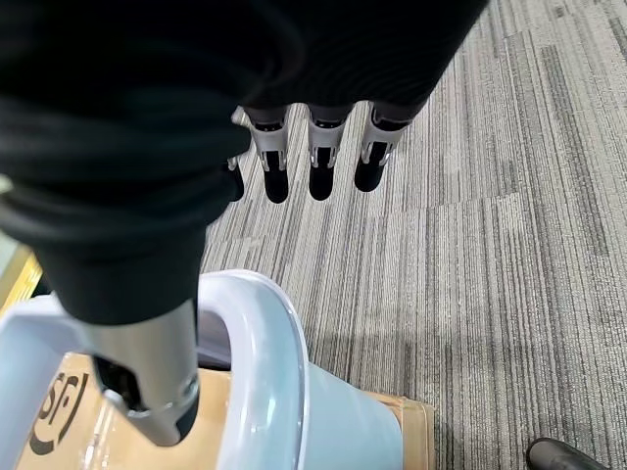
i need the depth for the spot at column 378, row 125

approximately 0.13m

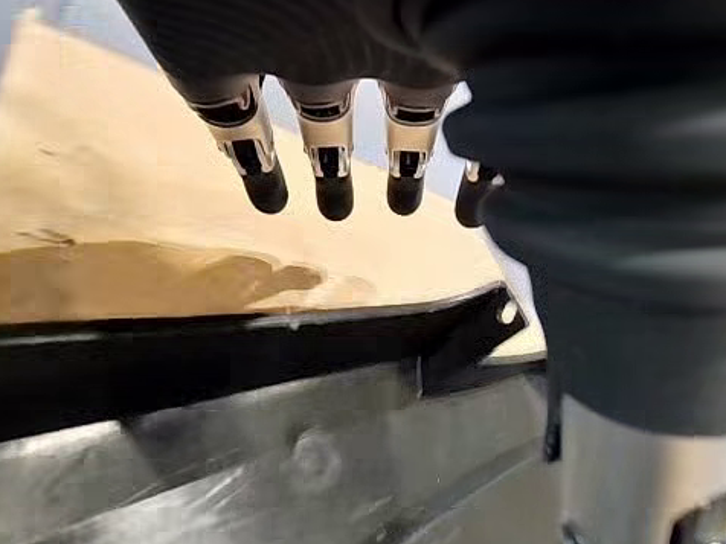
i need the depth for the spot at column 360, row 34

approximately 0.08m

